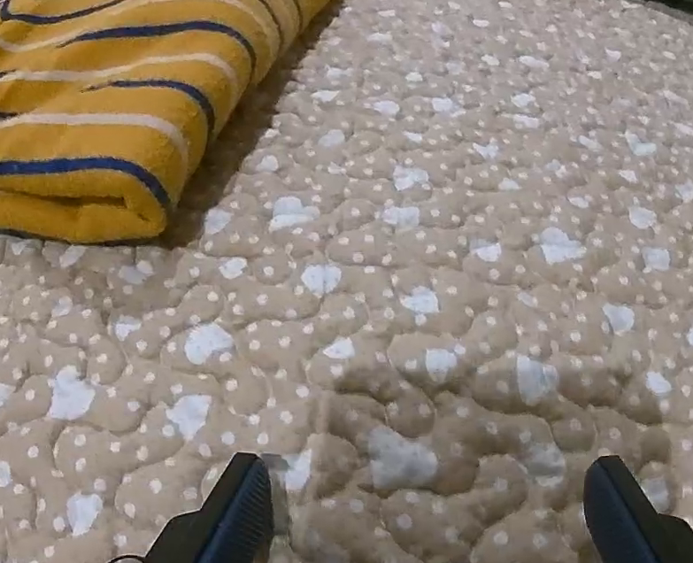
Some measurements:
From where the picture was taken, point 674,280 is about 0.172 m away.
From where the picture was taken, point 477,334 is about 0.156 m away.
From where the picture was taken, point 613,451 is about 0.129 m away.
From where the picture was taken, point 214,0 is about 0.216 m away.
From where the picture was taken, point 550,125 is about 0.245 m away.
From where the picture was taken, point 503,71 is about 0.282 m away.
